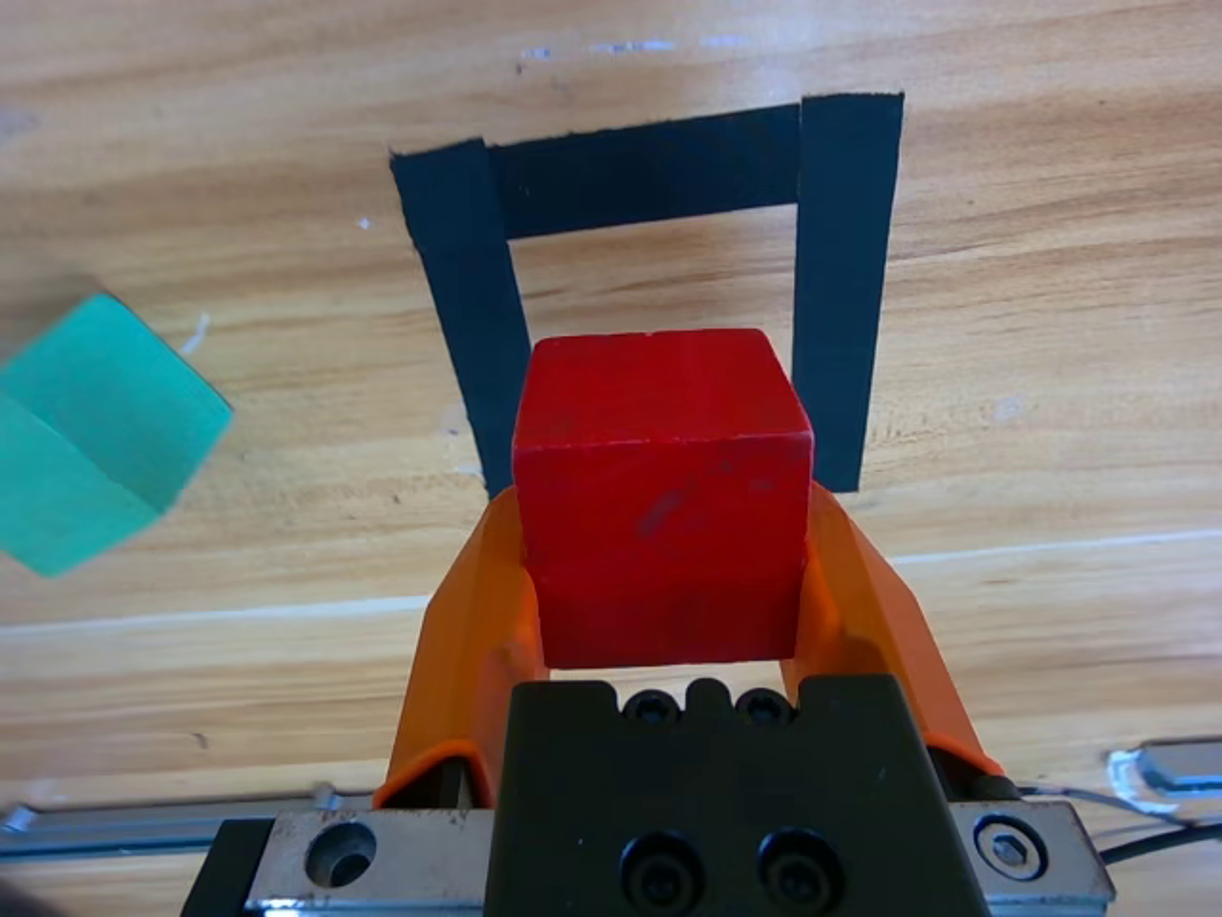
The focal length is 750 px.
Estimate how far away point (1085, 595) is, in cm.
23.4
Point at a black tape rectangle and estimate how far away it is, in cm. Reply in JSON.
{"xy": [844, 287], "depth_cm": 16.9}
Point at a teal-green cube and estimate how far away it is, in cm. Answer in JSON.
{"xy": [96, 430], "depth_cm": 15.3}
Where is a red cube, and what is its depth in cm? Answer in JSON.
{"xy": [659, 497], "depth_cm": 10.4}
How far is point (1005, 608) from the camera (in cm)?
23.8
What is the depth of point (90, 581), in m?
0.231
